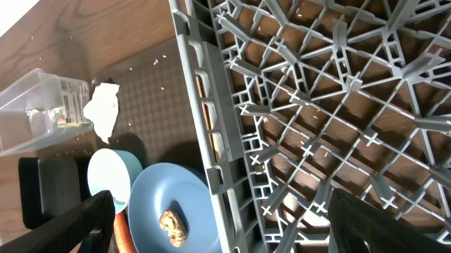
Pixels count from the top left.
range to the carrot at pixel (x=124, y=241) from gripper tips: 43.8 cm
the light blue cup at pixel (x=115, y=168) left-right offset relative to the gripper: left: 20.8 cm
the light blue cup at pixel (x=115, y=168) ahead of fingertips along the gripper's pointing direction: 28.6 cm
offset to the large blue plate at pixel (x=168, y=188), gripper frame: left: 9.7 cm, down: 19.3 cm, forward: 24.2 cm
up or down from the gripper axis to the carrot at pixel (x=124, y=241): down
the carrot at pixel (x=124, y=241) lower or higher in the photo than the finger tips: lower
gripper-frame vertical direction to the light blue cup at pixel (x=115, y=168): down
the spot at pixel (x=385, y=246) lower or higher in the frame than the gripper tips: lower
